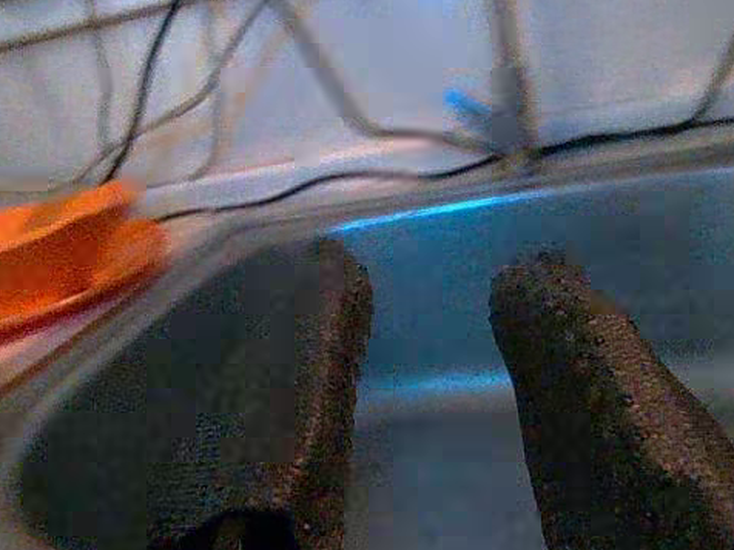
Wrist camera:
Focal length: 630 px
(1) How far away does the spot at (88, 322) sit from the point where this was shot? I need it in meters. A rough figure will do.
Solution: 0.40
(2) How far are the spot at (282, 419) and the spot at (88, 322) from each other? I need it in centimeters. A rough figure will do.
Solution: 37
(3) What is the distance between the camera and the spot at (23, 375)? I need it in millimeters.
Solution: 332
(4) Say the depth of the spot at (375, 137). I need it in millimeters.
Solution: 559
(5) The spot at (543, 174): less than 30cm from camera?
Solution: no
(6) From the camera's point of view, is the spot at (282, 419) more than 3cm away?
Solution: yes
